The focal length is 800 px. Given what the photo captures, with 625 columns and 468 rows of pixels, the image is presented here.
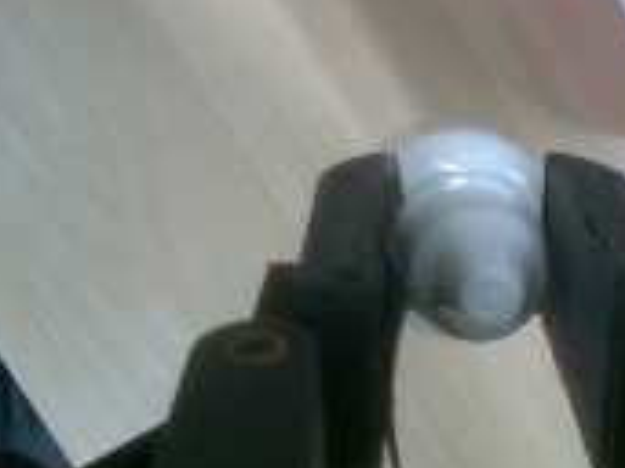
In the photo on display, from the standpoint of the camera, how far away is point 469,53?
24.9 centimetres

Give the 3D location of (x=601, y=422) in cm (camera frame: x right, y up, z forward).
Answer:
(2.7, -1.8, 7.5)

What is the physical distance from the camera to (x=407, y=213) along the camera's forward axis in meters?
0.095

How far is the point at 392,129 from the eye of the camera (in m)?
0.256

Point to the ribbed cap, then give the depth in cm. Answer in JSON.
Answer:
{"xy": [462, 250], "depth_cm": 8.8}

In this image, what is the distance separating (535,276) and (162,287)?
0.202 meters

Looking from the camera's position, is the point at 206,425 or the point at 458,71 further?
the point at 458,71

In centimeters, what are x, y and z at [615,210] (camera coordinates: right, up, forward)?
(3.3, 0.2, 8.2)

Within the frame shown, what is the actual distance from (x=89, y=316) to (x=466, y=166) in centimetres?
21.0

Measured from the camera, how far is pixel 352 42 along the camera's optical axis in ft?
0.831

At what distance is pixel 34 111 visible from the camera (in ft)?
0.887

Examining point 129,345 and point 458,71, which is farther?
point 129,345

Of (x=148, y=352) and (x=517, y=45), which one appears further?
(x=148, y=352)

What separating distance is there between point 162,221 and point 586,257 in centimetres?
20.8

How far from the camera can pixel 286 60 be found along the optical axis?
0.257 meters

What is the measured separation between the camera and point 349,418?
0.077 metres

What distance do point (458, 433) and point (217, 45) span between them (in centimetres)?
15.2

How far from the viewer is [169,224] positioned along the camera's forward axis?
0.891ft
